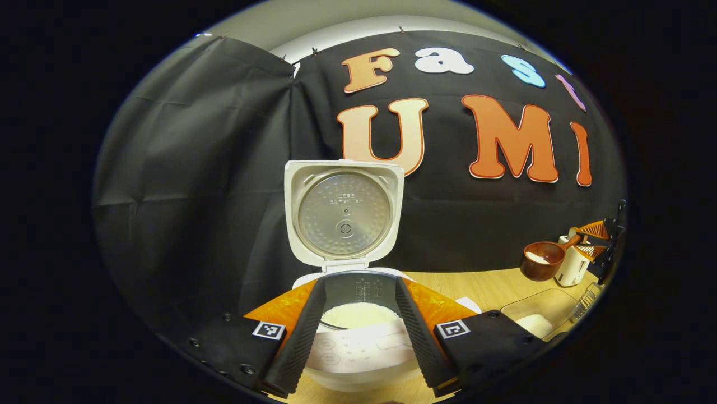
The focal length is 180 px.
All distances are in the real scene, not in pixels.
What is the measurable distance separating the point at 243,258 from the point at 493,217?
0.914 m

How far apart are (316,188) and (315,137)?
552 millimetres

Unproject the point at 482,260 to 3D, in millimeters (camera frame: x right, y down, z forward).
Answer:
(463, 231, 522)

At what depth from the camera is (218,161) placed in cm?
48.4

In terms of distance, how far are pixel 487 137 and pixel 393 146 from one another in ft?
1.026

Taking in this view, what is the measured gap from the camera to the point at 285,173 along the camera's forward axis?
1.007 ft

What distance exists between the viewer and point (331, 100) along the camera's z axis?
681 millimetres

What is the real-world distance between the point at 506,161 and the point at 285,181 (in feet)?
1.988

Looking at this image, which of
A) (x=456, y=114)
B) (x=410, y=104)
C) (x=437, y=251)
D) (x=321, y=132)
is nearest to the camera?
(x=456, y=114)

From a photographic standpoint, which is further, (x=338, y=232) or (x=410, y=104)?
(x=410, y=104)

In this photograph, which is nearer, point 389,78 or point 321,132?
point 389,78

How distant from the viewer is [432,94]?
460 millimetres

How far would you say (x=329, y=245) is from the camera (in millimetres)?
379

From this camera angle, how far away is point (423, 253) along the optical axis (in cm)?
59.8

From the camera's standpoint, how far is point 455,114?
43.9 centimetres

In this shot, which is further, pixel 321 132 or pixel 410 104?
pixel 321 132

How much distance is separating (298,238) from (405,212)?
14.17 inches

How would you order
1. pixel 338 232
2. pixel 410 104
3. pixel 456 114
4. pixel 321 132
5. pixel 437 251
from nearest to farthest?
pixel 338 232 < pixel 456 114 < pixel 410 104 < pixel 437 251 < pixel 321 132

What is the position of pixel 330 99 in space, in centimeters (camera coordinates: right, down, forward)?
(-12.4, -55.1, 68.7)

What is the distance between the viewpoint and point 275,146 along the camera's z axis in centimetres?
71.7

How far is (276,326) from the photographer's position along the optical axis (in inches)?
2.52

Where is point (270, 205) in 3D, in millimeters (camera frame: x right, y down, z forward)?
(-362, -1, 687)

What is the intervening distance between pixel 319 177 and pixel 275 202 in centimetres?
46.3
